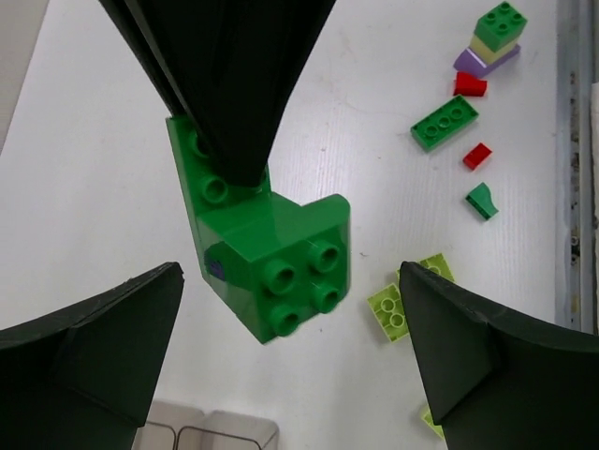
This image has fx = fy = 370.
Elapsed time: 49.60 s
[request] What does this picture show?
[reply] A black gripper is holding a green toy brick piece above a white surface with other colorful toy bricks scattered on it.
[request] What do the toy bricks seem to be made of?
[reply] Hard plastic
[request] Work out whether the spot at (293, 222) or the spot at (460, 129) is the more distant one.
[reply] the spot at (460, 129)
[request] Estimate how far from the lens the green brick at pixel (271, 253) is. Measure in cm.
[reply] 10cm
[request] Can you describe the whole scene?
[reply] Black gripper fingers hold green studded toy brick pieces above a white surface. Red, green and lime green bricks lie scattered on the right, along with a small stack that has a green brick on top. Part of a clear or pale divided container shows at the bottom left.
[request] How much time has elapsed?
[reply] The elapsed time is 49.60 s.
